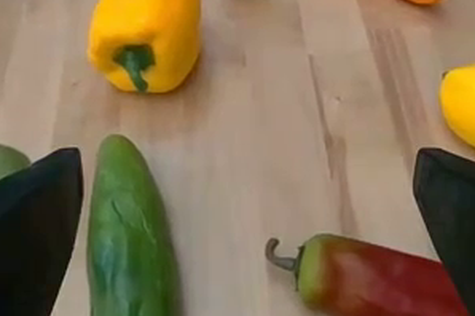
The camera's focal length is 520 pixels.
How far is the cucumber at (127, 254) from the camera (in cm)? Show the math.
True size ≈ 4.6 cm
Edges: (88, 256), (174, 252)
Size in the image = √((174 - 88)² + (256 - 252)²) = 86 px
Depth = focal length · true size / size in the image = 520 · 4.6 / 86 = 27.8 cm
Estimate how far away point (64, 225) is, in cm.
9.5
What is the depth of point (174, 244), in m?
0.310
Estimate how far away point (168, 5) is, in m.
0.337
